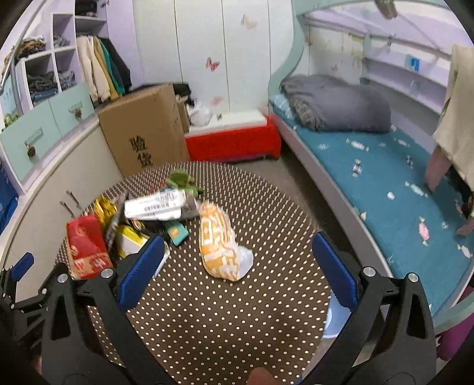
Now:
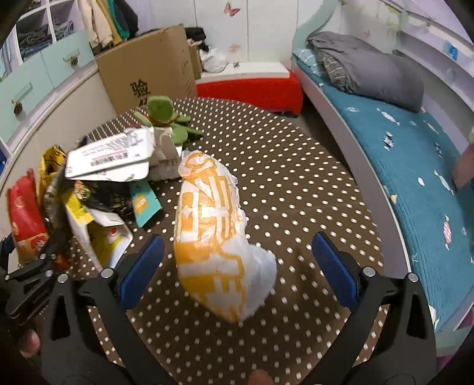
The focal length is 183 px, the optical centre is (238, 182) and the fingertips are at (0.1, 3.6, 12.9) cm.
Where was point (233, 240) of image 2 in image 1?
[229, 242]
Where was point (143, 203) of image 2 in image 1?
[176, 231]
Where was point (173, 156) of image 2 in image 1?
[192, 205]
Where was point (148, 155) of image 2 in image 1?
[180, 204]
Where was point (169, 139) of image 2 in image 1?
[191, 196]
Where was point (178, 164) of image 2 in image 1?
[195, 208]
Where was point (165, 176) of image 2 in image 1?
[185, 216]
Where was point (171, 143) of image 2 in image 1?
[192, 197]
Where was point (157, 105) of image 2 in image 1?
[177, 174]
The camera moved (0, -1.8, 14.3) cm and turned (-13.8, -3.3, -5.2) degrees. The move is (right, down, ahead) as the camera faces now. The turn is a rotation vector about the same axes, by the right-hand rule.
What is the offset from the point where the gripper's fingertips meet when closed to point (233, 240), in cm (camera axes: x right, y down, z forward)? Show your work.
Match in image 1: (229, 242)
Lens distortion: small
Corrected for the turn = (229, 242) rotated by (13.8, 3.3, 5.2) degrees = (237, 195)
Shift in y = 195 - 240 = -45 px
Pixels from centre = 195 - 182 = 13 px
Depth = (focal length * move down - pixels from centre * move ahead) / shift = (183 * (-1.8) - 13 * 14.3) / (-45) = (-329.4 - 185.9) / (-45) = -515.3 / (-45) = 11.5 cm
Right of the camera = (x - centre x) * depth / focal length = (233 - 238) * 11.5 / 183 = -0.3 cm
Down from the camera = (y - centre y) * depth / focal length = (240 - 182) * 11.5 / 183 = 3.6 cm
From the fingertips = (right, down, depth) - fingertips = (-0.3, 3.6, 11.5) - (0.1, 3.6, 12.9) = (-0.4, 0.0, -1.4) cm
Would the fingertips close on that exact spot? yes
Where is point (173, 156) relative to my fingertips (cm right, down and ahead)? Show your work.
Match in image 1: (192, 205)
Lens distortion: small
Corrected for the turn = (192, 205) rotated by (13.8, 3.3, 5.2) degrees = (203, 157)
Shift in x = 203 - 173 = 30 px
Pixels from centre = 203 - 238 = -35 px
Depth = (focal length * move right - pixels from centre * move ahead) / shift = (183 * 0 - (-35) * 14.3) / 30 = (0 - (-500.5)) / 30 = 500.5 / 30 = 16.7 cm
Right of the camera ≈ -6.2 cm
Down from the camera ≈ -2.5 cm
From the fingertips = (right, down, depth) - fingertips = (-6.2, -2.5, 16.7) - (0.1, 3.6, 12.9) = (-6.3, -6.1, 3.8) cm
Would the fingertips close on that exact spot? no
